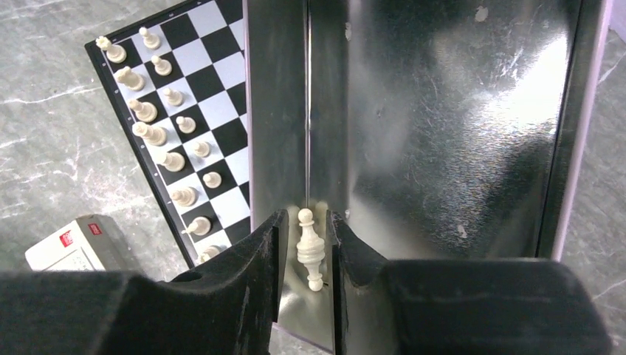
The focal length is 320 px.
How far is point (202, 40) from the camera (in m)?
0.332
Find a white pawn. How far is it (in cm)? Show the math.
Location: (309, 245)
Opposite edges: (310, 210), (310, 288)
Size in the image = 288 - 210 = 78 px
Physical size ≈ 4.2 cm
Distance from the camera = focal length * physical size / size in the image = 320 * 4.2 / 78 = 17.2 cm
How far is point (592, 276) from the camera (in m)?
0.349
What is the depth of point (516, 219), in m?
0.131
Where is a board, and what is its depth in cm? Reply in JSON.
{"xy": [198, 26], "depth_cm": 33.3}
